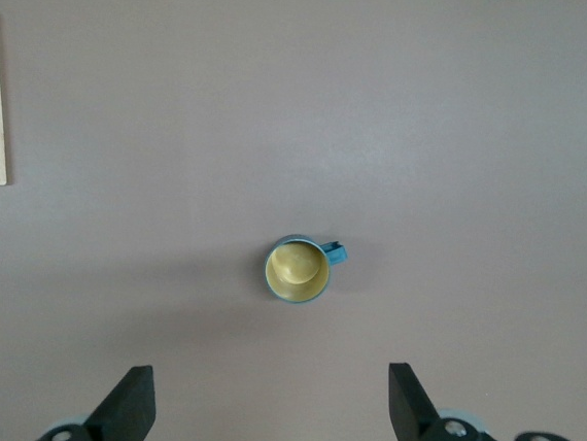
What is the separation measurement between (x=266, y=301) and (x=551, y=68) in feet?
1.757

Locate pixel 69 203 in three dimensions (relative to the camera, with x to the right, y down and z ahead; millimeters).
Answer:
(-326, -25, 581)

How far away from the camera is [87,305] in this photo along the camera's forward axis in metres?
0.590

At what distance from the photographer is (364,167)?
578 millimetres

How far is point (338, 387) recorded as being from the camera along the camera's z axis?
1.958 feet

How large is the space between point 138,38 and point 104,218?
262 mm

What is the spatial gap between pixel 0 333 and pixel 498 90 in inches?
32.17

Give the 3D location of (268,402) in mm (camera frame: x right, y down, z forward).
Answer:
(-38, 276, 598)

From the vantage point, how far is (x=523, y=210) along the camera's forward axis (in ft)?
1.909

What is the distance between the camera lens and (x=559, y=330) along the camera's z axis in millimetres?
592

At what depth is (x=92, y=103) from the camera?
1.880 ft

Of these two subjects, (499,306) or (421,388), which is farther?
(499,306)

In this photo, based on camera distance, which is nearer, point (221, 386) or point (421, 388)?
point (421, 388)

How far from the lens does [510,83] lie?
572mm

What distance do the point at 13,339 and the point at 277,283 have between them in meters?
0.406

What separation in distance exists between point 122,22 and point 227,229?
0.329 m

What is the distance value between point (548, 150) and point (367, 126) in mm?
270

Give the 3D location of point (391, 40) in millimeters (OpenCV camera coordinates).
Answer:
(140, -256, 568)

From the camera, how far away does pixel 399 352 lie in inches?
23.38

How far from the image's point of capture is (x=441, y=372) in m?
0.596
